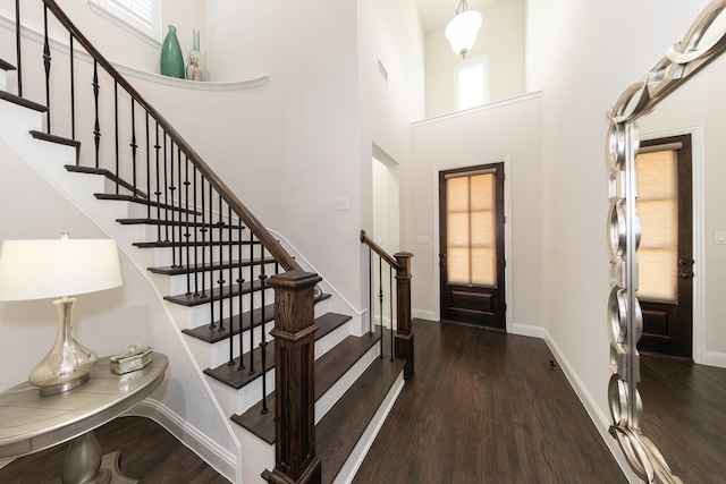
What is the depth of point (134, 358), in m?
1.340
